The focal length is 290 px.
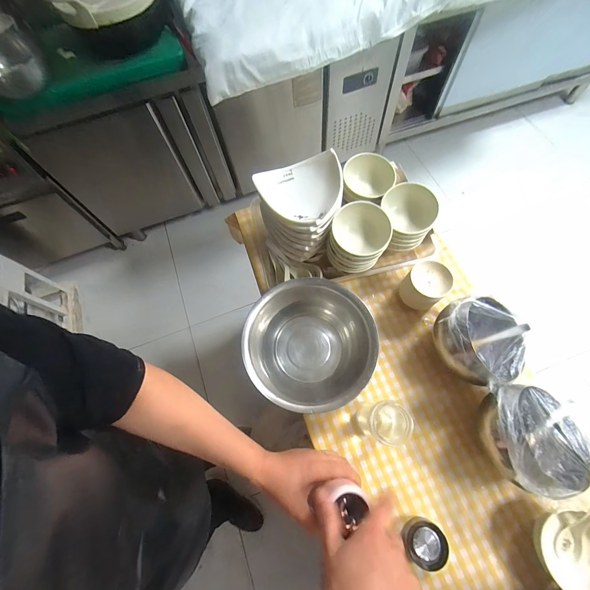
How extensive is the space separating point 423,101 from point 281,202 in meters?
1.52

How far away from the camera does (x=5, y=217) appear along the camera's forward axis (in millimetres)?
1218

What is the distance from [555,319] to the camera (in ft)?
4.72

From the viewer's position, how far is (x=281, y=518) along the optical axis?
124.9 centimetres

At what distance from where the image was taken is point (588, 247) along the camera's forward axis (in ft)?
5.73

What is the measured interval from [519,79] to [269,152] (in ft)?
4.85

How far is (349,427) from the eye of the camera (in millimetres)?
598

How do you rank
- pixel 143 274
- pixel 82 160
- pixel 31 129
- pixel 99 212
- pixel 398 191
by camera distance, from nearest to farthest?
1. pixel 398 191
2. pixel 31 129
3. pixel 82 160
4. pixel 99 212
5. pixel 143 274

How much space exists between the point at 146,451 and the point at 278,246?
507 mm

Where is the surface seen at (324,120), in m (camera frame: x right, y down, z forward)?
(0.143, -0.850, 1.399)

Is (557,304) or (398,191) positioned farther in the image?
(557,304)

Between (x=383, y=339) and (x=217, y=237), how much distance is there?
4.285 feet

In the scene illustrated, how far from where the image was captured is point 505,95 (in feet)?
5.47

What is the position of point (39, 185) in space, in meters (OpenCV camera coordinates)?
(-1.042, -0.447, 1.170)

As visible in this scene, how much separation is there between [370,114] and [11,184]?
1.58m

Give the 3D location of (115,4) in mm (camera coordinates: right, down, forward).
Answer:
(-549, -890, 879)

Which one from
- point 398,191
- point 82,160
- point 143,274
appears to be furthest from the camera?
point 143,274

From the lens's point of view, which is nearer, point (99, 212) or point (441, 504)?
point (441, 504)

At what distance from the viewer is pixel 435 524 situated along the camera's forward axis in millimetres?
515

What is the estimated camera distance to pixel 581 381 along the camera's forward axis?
1.26 meters

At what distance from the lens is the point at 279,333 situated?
650mm

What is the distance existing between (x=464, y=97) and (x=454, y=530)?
6.625ft

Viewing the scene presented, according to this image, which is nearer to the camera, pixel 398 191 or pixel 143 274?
pixel 398 191
